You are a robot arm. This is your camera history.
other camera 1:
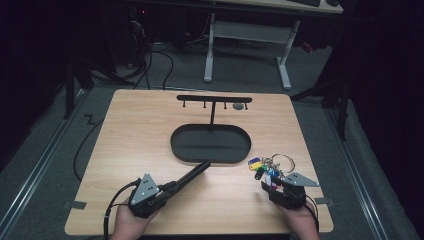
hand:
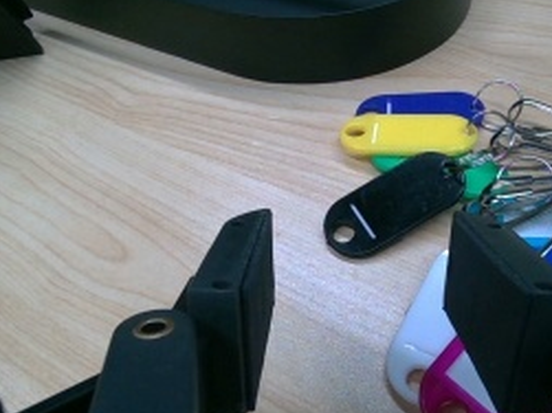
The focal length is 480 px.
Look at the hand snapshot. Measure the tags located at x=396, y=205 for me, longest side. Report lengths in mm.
About 47 millimetres.

